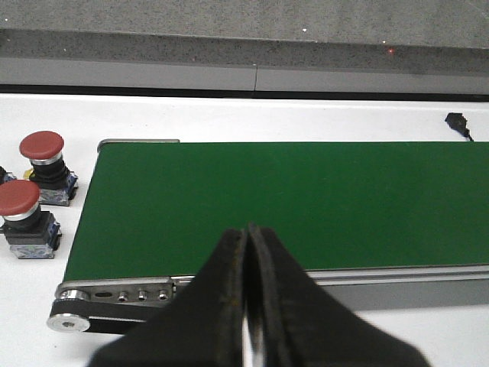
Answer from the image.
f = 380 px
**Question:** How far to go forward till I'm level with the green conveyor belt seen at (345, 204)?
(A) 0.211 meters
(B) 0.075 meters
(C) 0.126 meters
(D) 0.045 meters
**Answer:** (A) 0.211 meters

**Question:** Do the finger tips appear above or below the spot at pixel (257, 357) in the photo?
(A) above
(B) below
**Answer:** (A) above

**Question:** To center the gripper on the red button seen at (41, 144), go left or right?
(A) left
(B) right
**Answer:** (A) left

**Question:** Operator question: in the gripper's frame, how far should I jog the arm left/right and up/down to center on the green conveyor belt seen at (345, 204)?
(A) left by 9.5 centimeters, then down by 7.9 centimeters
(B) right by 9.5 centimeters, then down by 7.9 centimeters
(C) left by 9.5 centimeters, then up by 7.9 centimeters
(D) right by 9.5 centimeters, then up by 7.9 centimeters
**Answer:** (B) right by 9.5 centimeters, then down by 7.9 centimeters

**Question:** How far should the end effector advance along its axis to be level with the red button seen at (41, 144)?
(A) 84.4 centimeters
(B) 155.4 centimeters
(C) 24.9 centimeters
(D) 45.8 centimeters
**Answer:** (C) 24.9 centimeters

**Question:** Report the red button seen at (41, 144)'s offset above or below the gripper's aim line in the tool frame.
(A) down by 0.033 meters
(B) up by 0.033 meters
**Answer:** (A) down by 0.033 meters

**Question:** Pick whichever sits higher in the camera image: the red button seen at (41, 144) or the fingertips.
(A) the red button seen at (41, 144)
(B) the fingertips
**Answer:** (A) the red button seen at (41, 144)

